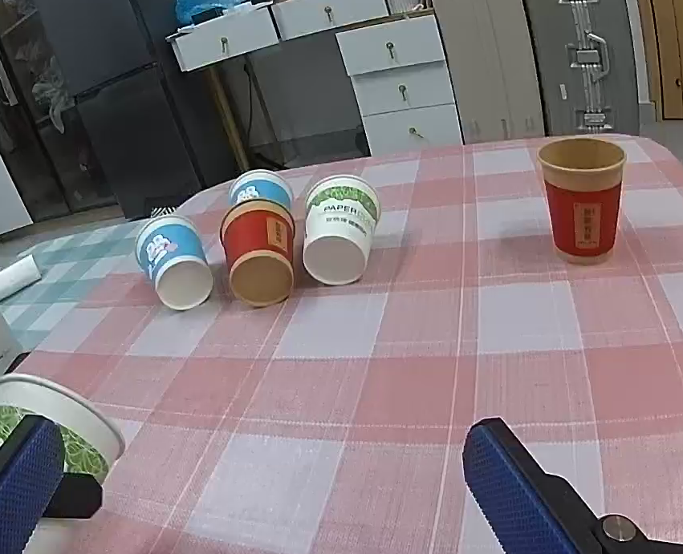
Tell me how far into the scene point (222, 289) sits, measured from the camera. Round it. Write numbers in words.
Forty-seven centimetres.
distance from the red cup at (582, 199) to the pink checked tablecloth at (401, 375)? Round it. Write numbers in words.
Nineteen centimetres.
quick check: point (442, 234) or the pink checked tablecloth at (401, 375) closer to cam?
The pink checked tablecloth at (401, 375).
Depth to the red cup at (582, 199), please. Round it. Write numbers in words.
Thirty-three centimetres.
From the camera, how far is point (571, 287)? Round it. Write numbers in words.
Thirty-five centimetres.
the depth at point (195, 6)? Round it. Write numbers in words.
One hundred seventy-six centimetres.
